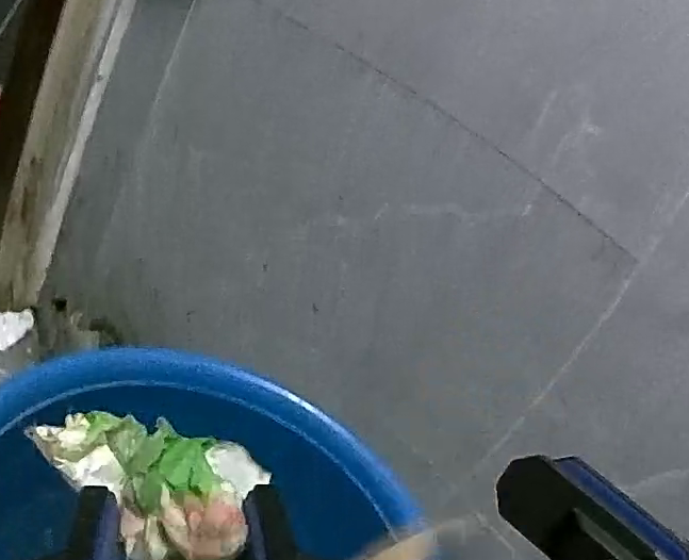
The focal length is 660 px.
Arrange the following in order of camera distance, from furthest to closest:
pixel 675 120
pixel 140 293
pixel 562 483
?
pixel 140 293 > pixel 675 120 > pixel 562 483

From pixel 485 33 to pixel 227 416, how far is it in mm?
435

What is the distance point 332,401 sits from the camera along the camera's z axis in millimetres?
739

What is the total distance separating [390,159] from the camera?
66.4 cm

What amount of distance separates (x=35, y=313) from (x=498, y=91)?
729 mm

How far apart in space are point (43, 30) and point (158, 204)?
0.285 meters

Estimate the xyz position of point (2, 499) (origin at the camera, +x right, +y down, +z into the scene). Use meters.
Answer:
(-0.185, 0.122, 0.309)

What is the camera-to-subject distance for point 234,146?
0.775 m

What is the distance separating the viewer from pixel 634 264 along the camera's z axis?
0.542m

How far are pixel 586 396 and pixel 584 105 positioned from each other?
258mm

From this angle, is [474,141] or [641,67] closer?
[641,67]

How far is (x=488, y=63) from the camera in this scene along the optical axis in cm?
59.3

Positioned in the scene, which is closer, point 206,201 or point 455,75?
point 455,75

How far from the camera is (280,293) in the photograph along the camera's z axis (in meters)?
0.765

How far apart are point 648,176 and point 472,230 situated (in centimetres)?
18.2

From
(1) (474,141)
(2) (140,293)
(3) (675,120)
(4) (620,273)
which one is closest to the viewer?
(3) (675,120)

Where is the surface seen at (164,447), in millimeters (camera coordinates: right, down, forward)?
(-37, 35, 131)

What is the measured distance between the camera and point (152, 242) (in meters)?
0.875

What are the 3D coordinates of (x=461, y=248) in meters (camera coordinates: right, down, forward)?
(0.116, -0.031, 0.635)

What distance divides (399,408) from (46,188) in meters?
0.545

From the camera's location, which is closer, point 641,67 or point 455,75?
point 641,67

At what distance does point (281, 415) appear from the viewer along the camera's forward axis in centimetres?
38.0

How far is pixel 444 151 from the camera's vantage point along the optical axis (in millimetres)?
632
